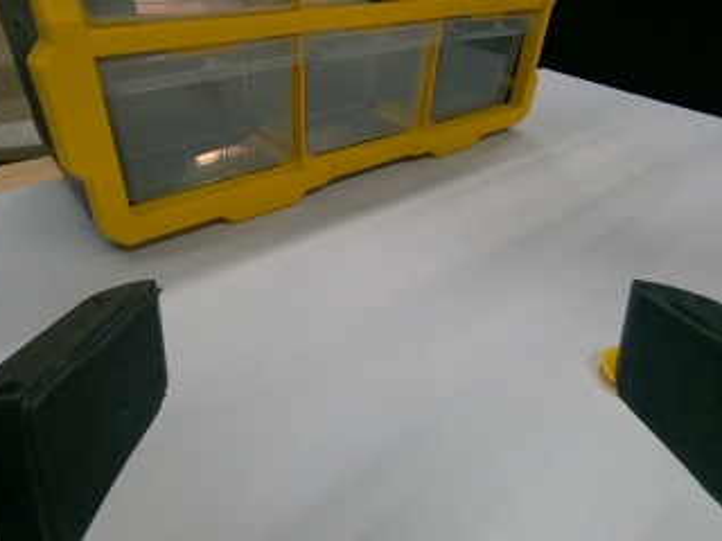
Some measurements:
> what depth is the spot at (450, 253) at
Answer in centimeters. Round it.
30
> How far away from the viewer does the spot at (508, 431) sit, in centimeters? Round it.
20
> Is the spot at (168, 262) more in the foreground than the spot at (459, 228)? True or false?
true
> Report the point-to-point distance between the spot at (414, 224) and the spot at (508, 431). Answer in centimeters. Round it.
16
